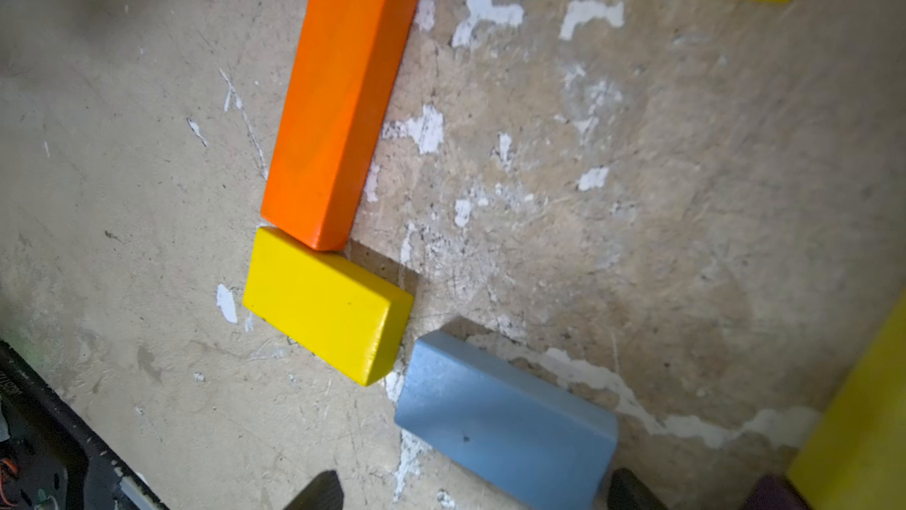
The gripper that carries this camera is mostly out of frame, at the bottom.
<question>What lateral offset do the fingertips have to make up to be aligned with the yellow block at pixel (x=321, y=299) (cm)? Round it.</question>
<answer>5 cm left</answer>
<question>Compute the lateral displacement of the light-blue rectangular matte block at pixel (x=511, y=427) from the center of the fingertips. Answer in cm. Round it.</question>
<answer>1 cm right</answer>
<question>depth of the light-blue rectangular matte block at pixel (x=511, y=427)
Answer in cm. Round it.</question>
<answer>9 cm</answer>
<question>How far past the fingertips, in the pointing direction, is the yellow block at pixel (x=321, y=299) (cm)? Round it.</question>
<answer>4 cm</answer>
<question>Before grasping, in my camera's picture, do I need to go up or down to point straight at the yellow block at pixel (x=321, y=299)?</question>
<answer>up</answer>
